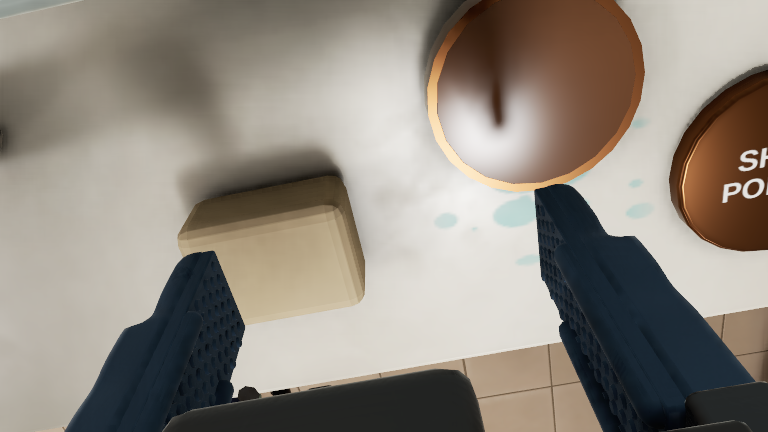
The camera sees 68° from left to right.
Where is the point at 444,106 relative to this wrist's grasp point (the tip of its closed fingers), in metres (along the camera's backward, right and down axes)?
(-0.031, 0.021, -0.049)

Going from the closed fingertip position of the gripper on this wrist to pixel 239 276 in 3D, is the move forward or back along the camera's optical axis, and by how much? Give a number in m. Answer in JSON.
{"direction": "forward", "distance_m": 0.042}

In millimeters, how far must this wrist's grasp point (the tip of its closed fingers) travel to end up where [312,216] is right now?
42

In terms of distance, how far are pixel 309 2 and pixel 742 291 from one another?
217 millimetres

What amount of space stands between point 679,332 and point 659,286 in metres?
0.013

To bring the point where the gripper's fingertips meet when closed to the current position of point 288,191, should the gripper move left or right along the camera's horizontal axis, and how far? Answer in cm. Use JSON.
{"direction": "left", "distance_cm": 3.4}

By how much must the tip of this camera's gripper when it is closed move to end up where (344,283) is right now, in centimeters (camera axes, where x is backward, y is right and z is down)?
(-4.5, -1.3, 1.1)

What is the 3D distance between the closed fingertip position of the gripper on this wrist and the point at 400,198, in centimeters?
6.6

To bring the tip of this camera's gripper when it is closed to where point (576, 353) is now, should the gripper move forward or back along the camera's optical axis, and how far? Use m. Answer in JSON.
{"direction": "back", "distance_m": 0.032}

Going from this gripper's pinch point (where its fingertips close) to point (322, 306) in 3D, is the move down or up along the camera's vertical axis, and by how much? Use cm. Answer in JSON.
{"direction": "down", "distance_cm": 2.0}

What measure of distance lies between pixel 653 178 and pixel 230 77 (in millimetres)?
163

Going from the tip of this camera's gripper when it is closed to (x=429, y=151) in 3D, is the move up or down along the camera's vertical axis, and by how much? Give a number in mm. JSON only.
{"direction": "up", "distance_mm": 37}

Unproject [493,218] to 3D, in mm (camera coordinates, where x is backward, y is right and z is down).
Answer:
(-225, 44, 1)

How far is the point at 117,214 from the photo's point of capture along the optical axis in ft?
0.724

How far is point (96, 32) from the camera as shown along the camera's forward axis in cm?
18.8

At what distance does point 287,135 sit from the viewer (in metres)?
0.207

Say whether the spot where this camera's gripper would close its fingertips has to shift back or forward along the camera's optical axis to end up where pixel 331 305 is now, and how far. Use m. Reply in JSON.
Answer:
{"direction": "forward", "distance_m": 0.050}

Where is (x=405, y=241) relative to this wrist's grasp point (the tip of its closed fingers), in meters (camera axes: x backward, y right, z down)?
(-0.072, 0.010, -0.002)

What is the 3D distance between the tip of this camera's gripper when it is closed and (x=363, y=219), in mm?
68

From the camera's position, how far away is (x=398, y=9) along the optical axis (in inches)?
7.38
